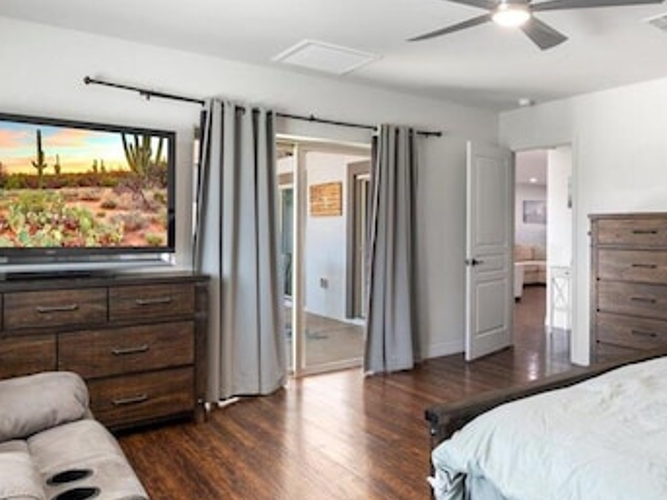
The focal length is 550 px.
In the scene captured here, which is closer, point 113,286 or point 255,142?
point 113,286

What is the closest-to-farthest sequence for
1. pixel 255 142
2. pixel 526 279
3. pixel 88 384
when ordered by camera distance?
1. pixel 88 384
2. pixel 255 142
3. pixel 526 279

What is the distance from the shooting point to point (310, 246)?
22.6 feet

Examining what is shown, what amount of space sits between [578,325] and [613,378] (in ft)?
10.2

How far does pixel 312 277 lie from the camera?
6.95 metres

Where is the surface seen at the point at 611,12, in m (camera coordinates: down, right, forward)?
(-1.34, 1.57, 2.83)

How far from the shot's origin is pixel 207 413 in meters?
3.95

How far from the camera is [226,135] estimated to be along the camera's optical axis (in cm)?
406

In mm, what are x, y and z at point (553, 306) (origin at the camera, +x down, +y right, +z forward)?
(696, 2721, 6529)

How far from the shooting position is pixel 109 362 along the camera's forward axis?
3.53 metres

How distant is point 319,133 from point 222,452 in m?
2.49

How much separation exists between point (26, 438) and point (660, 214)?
3.73m

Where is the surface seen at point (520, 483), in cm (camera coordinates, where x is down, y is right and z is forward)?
(62, 50, 145)

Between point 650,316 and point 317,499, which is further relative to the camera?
point 650,316

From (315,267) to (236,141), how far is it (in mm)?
2923

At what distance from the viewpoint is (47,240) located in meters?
3.65

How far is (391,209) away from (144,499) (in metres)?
3.43

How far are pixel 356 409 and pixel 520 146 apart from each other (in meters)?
3.13

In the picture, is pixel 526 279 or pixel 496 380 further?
pixel 526 279

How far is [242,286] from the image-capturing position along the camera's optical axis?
418 centimetres

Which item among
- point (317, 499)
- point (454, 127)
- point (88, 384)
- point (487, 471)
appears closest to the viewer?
point (487, 471)

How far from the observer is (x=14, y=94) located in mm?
3631

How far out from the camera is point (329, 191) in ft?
21.2
